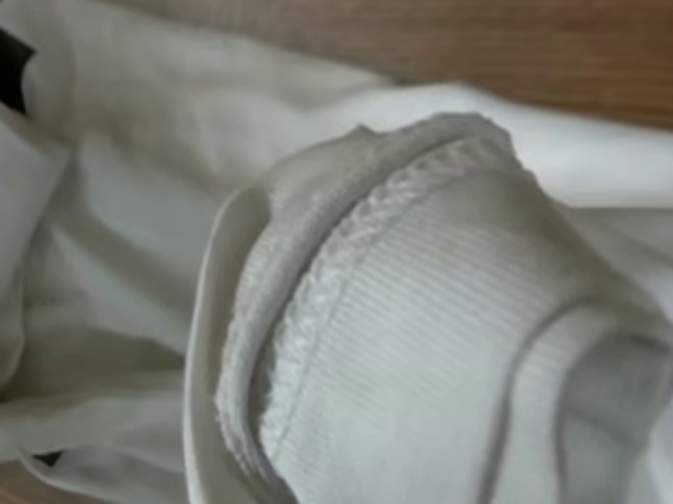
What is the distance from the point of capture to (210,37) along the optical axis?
201mm

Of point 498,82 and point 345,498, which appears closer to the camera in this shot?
point 345,498

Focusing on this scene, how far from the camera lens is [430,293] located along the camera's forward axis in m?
0.07

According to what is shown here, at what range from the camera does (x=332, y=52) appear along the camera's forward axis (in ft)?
0.61

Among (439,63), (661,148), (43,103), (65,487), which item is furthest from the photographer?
(65,487)

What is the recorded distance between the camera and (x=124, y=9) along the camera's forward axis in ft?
0.67

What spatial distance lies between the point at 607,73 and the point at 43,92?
0.15m

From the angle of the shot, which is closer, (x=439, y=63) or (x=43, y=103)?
(x=439, y=63)

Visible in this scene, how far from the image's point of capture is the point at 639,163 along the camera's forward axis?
5.98 inches

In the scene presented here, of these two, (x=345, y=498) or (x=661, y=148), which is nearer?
(x=345, y=498)

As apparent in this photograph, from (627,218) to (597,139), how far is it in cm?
1.9

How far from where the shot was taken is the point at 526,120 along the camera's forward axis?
163 millimetres

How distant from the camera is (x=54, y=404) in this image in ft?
0.68

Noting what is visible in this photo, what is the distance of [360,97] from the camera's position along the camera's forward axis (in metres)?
0.17

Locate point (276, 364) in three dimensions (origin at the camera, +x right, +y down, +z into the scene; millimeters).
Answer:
(-6, 12, 72)

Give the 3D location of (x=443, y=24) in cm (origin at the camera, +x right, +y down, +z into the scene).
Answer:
(2.6, -5.5, 17.2)

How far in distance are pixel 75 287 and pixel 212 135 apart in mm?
66

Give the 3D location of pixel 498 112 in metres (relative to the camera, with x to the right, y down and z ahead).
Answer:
(0.038, -0.033, 0.166)

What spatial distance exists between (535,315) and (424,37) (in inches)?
4.88

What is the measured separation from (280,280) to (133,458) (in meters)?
0.17

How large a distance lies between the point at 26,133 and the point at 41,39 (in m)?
0.03

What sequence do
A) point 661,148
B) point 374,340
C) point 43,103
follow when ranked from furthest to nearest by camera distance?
point 43,103 > point 661,148 > point 374,340

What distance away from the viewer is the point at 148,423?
0.20 meters
